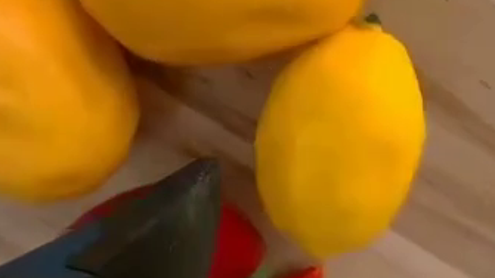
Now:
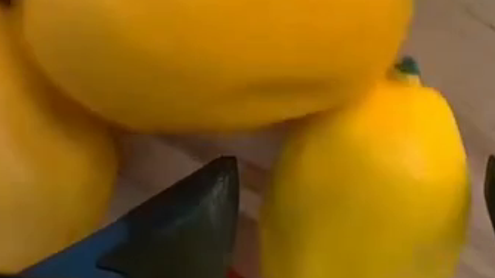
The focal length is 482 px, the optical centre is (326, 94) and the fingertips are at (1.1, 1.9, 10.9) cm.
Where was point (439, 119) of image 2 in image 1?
[396, 54]
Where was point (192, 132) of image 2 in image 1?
[205, 58]
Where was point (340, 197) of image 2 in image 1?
[319, 120]
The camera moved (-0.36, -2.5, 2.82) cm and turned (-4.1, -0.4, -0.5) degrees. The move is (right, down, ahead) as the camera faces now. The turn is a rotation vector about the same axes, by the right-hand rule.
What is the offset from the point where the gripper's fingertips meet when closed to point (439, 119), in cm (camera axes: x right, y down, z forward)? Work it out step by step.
Same point in image 1: (396, 54)
Lens distortion: small
Without the rotation = (396, 54) rotated by (4.1, 0.4, 0.5) degrees = (401, 20)
Shift in y = 20 - 119 = -99 px
Pixels from centre = 20 - 94 = -74 px
Depth = (focal length * move down - pixels from centre * move ahead) / shift = (482 * (-2.5) - (-74) * 2.82) / (-99) = (-1205 - (-208.68)) / (-99) = -996.32 / (-99) = 10.1 cm
Right of the camera = (x - centre x) * depth / focal length = (439 - 326) * 10.1 / 482 = 2.4 cm
Down from the camera = (y - centre y) * depth / focal length = (119 - 94) * 10.1 / 482 = 0.5 cm
Offset = (right, down, depth) - fingertips = (2.4, 0.5, 10.1) - (1.1, 1.9, 10.9) = (1.3, -1.4, -0.8) cm
Would the fingertips close on that exact spot? maybe
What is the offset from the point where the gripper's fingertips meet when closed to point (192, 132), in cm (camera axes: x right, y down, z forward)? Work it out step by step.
Same point in image 1: (205, 58)
Lens distortion: small
Without the rotation = (205, 58) rotated by (4.1, 0.4, 0.5) degrees = (208, 22)
Shift in y = 22 - 132 = -110 px
Pixels from centre = 22 - 94 = -72 px
Depth = (focal length * move down - pixels from centre * move ahead) / shift = (482 * (-2.5) - (-72) * 2.82) / (-110) = (-1205 - (-203.04)) / (-110) = -1001.96 / (-110) = 9.1 cm
Right of the camera = (x - centre x) * depth / focal length = (192 - 326) * 9.1 / 482 = -2.5 cm
Down from the camera = (y - centre y) * depth / focal length = (132 - 94) * 9.1 / 482 = 0.7 cm
Offset = (right, down, depth) - fingertips = (-2.5, 0.7, 9.1) - (1.1, 1.9, 10.9) = (-3.6, -1.2, -1.8) cm
Would the fingertips close on that exact spot? maybe
